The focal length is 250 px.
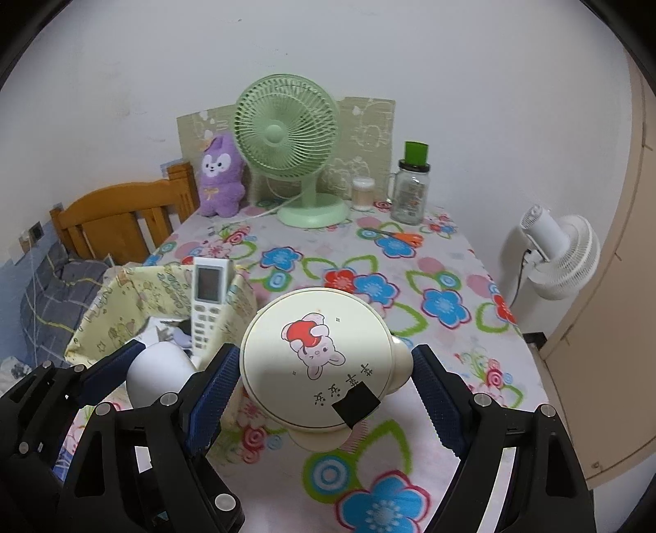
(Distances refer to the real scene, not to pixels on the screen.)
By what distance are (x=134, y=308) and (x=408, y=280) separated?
0.425 m

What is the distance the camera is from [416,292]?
375 mm

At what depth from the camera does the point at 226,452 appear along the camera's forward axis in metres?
0.194

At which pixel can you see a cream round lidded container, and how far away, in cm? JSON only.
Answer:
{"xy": [315, 352], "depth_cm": 11.4}

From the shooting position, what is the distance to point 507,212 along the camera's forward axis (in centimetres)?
63.3

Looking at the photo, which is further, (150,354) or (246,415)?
(246,415)

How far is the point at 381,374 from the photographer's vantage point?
4.17 inches

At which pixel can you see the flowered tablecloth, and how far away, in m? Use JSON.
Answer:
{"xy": [369, 254], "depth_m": 0.453}

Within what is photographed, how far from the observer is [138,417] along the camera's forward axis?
6.1cm

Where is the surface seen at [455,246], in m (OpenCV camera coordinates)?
(0.273, -0.073, 0.481)

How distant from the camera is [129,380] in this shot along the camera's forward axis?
0.330 ft

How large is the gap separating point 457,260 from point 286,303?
0.418 metres

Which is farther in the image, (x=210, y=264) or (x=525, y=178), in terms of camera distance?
(x=525, y=178)

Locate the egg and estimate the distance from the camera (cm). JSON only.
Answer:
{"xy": [158, 373], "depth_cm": 10.6}

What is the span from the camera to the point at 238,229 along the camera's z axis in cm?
54.1

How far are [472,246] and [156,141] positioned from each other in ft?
3.477

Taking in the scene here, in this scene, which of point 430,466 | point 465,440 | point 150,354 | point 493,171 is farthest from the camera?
point 493,171

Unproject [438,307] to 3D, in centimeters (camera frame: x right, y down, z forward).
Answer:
(16.6, 4.0, 34.7)

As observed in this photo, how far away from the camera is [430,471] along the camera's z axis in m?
0.175

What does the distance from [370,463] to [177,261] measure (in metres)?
0.482
